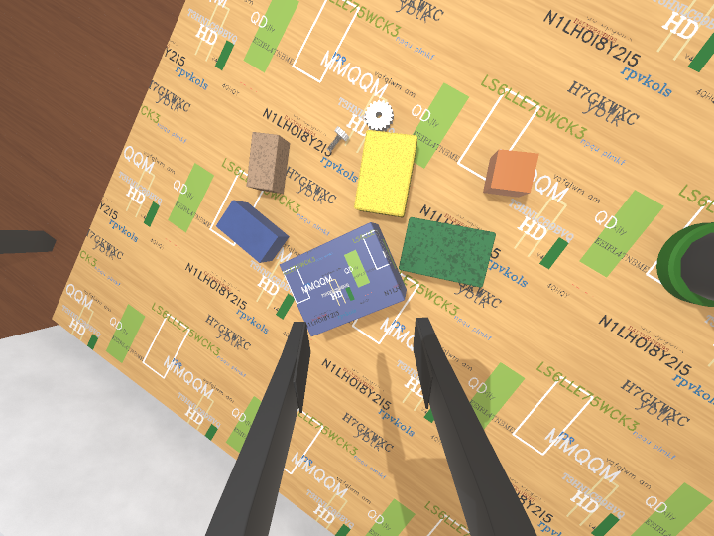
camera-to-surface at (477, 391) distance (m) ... 0.406
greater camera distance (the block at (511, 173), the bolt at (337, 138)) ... bolt
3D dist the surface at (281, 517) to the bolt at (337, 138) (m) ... 0.560
